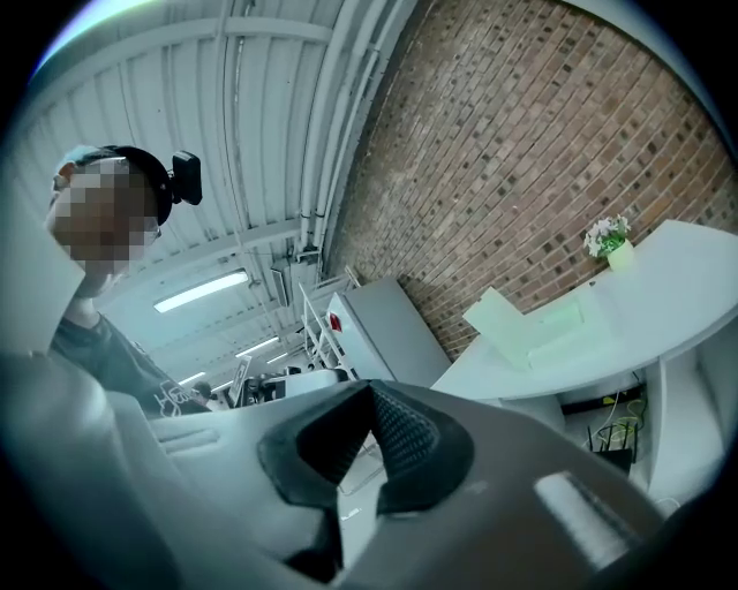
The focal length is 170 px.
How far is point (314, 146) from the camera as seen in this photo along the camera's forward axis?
42.91 inches

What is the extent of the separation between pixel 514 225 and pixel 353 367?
1505 millimetres

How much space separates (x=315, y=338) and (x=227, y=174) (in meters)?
2.194

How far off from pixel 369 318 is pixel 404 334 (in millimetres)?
282

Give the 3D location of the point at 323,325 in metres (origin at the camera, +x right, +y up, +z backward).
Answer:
(-0.428, -0.307, -1.605)

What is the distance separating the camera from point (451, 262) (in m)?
1.060

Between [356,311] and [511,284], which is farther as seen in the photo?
[356,311]

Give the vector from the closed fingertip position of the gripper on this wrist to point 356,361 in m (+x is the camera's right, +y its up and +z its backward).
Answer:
(-0.087, -0.487, -1.217)

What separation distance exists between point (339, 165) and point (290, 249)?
1535 millimetres

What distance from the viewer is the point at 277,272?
2332 millimetres

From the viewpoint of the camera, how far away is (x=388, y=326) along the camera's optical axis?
3.971ft

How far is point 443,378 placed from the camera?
2.590 ft

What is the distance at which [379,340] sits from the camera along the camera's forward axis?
44.73 inches

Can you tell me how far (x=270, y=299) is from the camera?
329.1 cm

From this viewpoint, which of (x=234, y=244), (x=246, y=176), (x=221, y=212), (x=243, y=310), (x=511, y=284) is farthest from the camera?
(x=243, y=310)

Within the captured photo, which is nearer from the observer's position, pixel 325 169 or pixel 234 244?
pixel 325 169

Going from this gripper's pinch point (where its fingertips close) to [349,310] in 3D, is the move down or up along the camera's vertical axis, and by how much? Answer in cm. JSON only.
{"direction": "down", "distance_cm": 6.5}

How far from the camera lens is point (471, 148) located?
0.676 m

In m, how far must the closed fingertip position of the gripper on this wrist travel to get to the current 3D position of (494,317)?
0.647

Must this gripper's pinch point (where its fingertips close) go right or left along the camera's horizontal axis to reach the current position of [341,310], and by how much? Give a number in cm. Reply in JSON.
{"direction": "left", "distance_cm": 18.0}

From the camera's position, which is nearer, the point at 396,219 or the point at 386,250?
the point at 396,219

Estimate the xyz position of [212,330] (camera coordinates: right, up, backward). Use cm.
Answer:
(-304.5, -72.3, -269.7)

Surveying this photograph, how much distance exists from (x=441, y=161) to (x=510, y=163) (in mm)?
396

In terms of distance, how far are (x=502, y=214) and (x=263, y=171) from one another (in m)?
1.996

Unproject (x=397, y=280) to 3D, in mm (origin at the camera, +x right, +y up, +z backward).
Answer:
(257, 114, -1552)

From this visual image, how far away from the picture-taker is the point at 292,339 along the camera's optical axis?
418.1 cm

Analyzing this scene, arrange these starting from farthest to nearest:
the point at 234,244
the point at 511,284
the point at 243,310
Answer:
1. the point at 243,310
2. the point at 234,244
3. the point at 511,284
